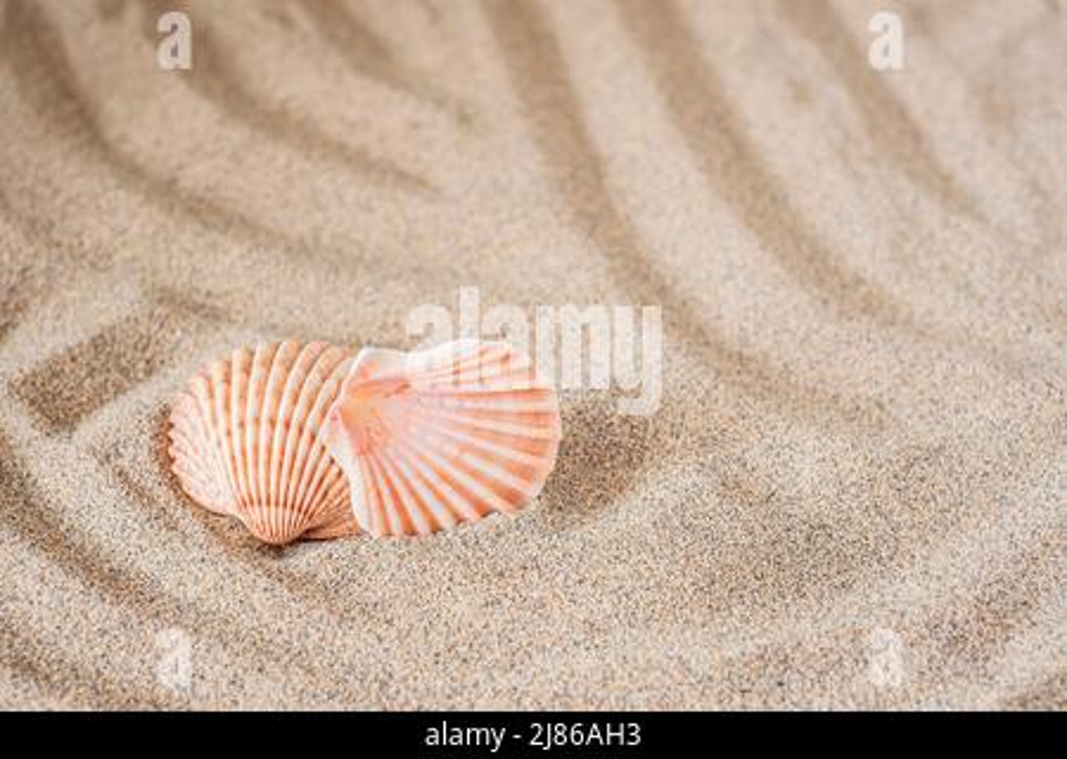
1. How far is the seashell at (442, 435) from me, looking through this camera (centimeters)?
roughly 39.4cm
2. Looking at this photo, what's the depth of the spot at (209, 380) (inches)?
roughly 16.1in
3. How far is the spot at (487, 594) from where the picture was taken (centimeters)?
roughly 38.5cm
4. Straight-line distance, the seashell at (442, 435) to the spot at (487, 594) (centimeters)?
roughly 3.4cm
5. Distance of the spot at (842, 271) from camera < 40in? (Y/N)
Y
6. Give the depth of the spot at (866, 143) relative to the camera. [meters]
roughly 0.502m
